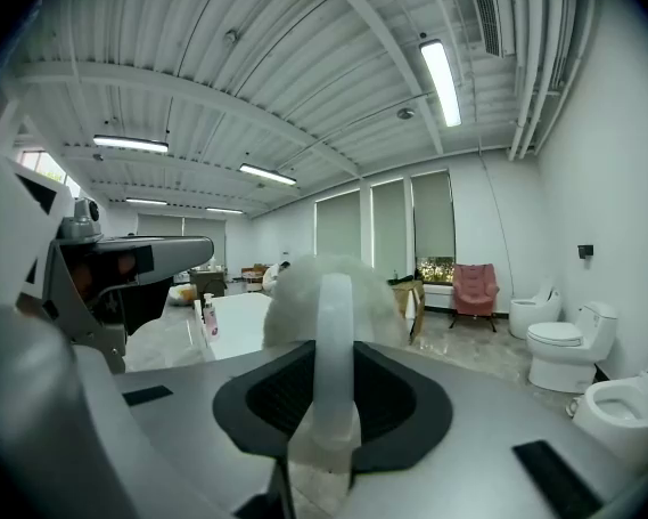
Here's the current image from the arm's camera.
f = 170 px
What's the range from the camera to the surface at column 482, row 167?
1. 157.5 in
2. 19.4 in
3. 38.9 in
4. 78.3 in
4
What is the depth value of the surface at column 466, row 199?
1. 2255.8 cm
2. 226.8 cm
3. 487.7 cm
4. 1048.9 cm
2
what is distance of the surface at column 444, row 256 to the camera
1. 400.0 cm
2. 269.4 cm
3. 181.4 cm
2
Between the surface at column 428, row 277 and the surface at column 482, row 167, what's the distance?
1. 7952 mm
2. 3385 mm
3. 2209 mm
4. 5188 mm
3
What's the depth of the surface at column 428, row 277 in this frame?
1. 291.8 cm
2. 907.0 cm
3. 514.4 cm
1
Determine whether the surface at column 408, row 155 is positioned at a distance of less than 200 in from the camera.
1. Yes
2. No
1
